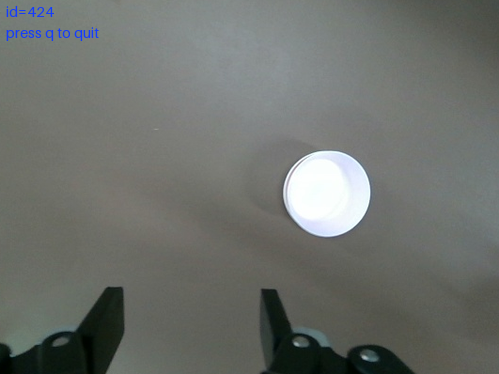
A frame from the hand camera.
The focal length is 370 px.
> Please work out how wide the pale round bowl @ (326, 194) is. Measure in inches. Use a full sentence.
Measured across, the pale round bowl @ (326, 194) comes to 5 in.
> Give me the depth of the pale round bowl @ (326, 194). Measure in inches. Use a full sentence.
The z-distance from the camera to the pale round bowl @ (326, 194) is 22 in.
